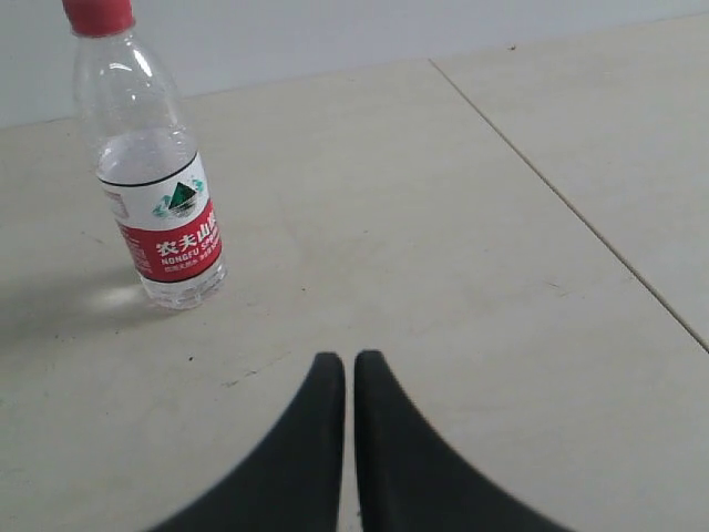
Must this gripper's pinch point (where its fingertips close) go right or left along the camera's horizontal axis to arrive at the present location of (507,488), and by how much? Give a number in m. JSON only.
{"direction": "right", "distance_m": 0.092}

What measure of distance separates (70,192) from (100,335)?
7.23 inches

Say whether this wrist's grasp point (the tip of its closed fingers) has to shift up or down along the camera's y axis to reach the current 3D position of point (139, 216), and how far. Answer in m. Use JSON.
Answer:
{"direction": "up", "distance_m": 0.049}

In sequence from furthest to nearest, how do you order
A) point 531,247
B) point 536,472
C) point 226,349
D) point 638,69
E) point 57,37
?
point 638,69 → point 57,37 → point 531,247 → point 226,349 → point 536,472

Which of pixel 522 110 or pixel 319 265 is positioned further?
pixel 522 110

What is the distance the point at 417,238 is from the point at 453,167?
4.38 inches

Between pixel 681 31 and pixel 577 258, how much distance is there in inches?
20.24

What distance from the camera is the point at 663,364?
0.383 m

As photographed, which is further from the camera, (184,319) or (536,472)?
(184,319)

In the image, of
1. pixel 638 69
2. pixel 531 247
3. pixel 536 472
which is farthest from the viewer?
pixel 638 69

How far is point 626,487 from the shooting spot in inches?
12.74

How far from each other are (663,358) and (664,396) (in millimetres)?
31

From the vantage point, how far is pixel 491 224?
48.7cm

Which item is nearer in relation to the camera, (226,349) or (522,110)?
(226,349)

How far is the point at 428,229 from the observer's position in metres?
0.483

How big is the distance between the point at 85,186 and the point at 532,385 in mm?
435

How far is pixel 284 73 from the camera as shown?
0.662 metres

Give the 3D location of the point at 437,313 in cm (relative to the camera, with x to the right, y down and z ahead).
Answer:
(6.4, 5.4, 41.7)

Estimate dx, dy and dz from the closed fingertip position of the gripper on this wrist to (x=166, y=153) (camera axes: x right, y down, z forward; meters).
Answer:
(-0.112, -0.086, 0.212)

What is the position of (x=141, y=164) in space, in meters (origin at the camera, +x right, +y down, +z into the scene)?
(-0.126, -0.047, 0.328)

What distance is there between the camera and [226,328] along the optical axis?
0.407 metres

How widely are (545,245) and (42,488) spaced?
0.402 m

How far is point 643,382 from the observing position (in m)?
0.372

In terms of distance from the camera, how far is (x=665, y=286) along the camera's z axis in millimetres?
434

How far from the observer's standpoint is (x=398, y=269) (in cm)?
44.9

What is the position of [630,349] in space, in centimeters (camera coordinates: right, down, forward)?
(19.7, 7.6, 39.1)

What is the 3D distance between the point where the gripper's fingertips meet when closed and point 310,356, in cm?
27.6
